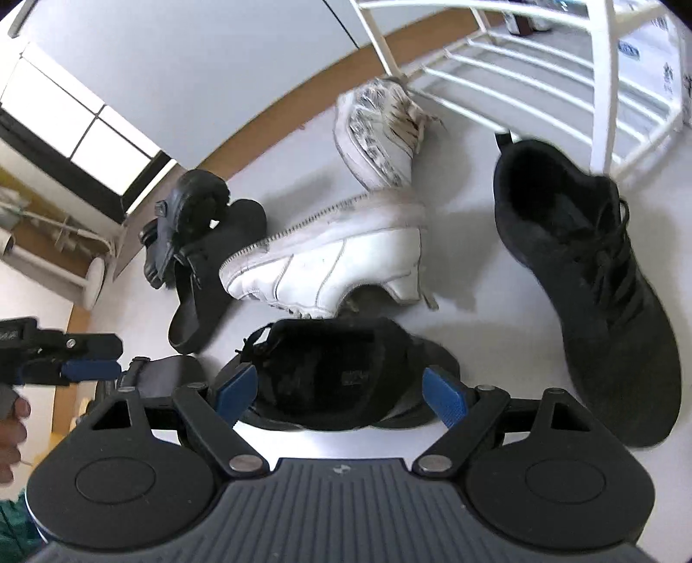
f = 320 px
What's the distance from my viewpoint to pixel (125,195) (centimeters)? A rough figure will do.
About 118 cm.
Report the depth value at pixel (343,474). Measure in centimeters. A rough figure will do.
The depth is 5 cm.
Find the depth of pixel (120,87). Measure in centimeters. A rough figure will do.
Approximately 45 cm.
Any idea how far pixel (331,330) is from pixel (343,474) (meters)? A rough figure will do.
Best guess: 0.19 m.
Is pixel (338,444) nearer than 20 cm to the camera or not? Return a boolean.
False
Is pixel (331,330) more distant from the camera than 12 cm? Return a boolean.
True
